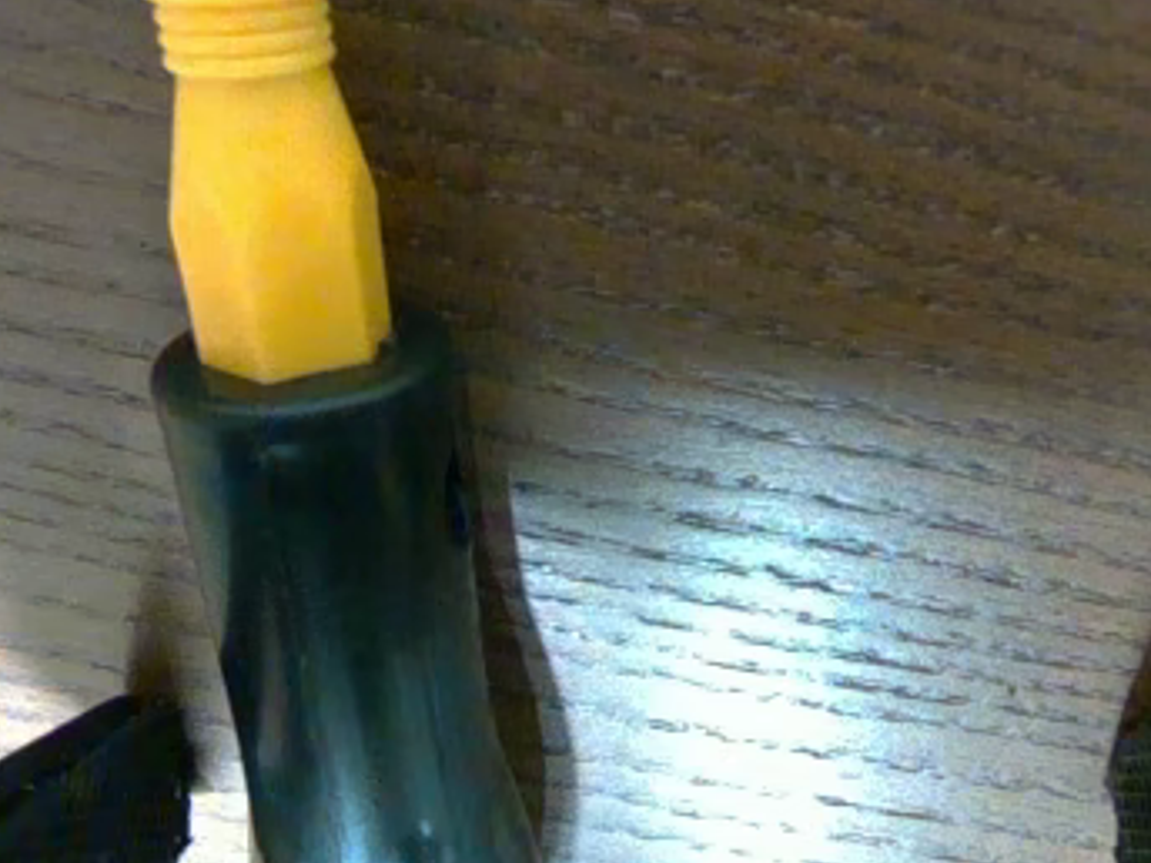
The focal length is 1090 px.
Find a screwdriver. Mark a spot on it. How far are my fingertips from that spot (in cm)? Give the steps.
Where the fingertips would meet: at (646, 764), depth ≈ 9.5 cm
Screwdriver: at (302, 382), depth ≈ 6.4 cm
Forward = object depth - fingertip depth = 6.4 - 9.5 = -3.1 cm
Right of the fingertips ≈ -2.0 cm
Down from the fingertips ≈ -3.4 cm
Total distance = √(forward² + right² + down²) = √((-3.1)² + (-2.0)² + (-3.4)²) = 5.0 cm
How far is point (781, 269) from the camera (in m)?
0.077
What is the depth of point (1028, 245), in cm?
7.5
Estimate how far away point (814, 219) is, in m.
0.075
